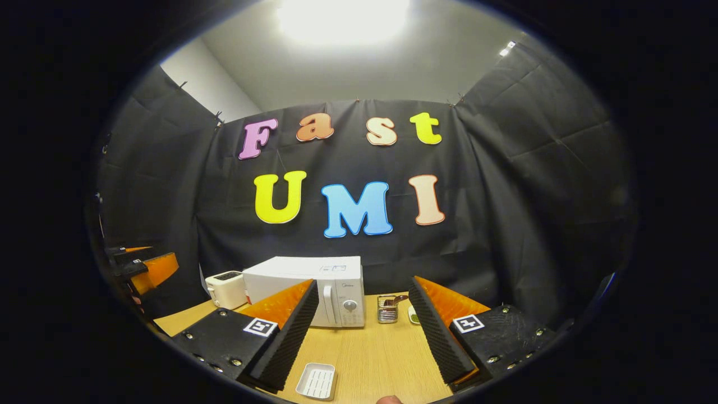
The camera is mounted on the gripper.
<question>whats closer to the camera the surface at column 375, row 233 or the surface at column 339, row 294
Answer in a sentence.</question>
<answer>The surface at column 339, row 294 is nearer the lens.</answer>
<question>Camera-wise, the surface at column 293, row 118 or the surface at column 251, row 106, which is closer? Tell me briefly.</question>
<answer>Closer: the surface at column 293, row 118</answer>
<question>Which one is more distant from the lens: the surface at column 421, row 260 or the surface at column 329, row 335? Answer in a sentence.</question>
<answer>The surface at column 421, row 260, it's more distant.</answer>
